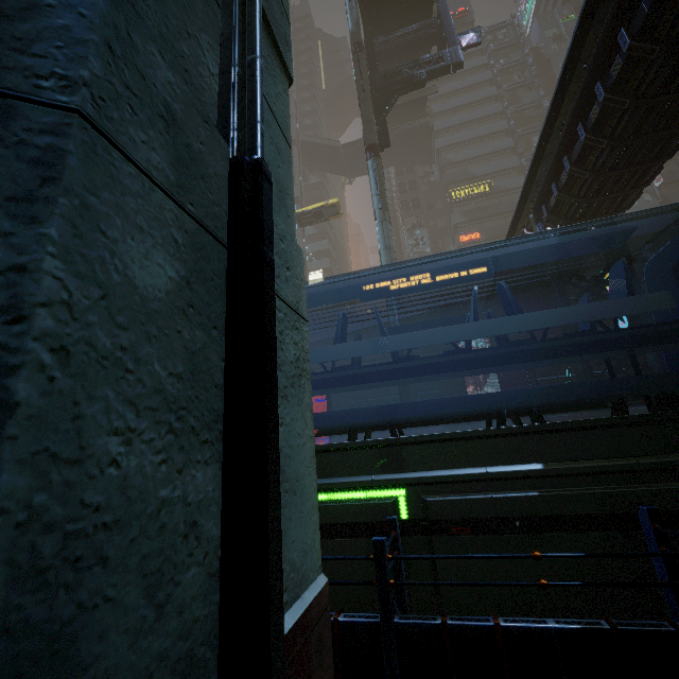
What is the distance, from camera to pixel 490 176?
1673 inches

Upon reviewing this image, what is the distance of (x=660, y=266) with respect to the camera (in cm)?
570

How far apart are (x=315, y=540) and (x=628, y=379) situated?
13.3 ft

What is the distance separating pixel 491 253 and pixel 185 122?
5337 millimetres

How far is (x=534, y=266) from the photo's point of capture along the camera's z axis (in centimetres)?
1798

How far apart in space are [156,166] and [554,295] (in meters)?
17.3

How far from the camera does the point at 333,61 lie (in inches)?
2522

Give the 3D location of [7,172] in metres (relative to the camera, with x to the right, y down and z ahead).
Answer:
(-0.85, -0.43, 0.87)

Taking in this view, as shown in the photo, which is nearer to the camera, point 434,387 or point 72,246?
point 72,246

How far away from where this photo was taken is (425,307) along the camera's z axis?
30328mm

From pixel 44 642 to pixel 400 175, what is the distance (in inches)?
2102

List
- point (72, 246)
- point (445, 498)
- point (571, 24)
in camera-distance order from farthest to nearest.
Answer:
point (571, 24) → point (445, 498) → point (72, 246)

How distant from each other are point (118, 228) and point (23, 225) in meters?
0.25

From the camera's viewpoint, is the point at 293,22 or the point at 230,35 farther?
the point at 293,22

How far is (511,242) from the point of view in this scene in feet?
18.8

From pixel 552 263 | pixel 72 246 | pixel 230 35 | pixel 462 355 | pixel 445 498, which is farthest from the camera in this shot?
pixel 552 263

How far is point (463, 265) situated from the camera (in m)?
4.89

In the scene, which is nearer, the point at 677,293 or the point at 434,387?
the point at 677,293

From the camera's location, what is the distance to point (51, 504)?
76cm

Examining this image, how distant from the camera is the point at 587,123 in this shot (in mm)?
10570

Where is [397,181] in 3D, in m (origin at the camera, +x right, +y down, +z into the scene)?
(8.07, -22.00, 47.41)

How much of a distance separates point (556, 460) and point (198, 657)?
396 cm

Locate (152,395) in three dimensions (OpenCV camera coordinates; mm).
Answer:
(-598, 178, 1085)
